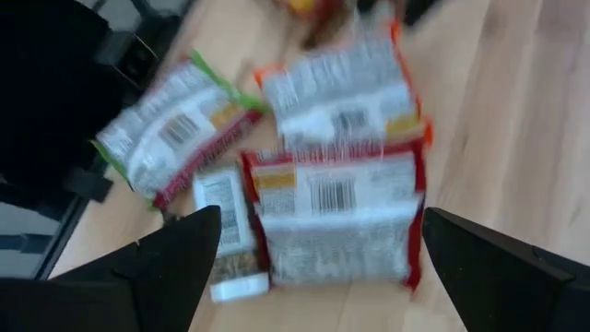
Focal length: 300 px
the red-edged ramen packet @ [336, 221] fingertip range - 9.1cm
forward distance from the jaw tips along the gripper's pointing direction to the green-edged packet @ [171, 134] - 15.9cm
end effector lateral offset to the green-edged packet @ [171, 134] - 12.0cm to the left
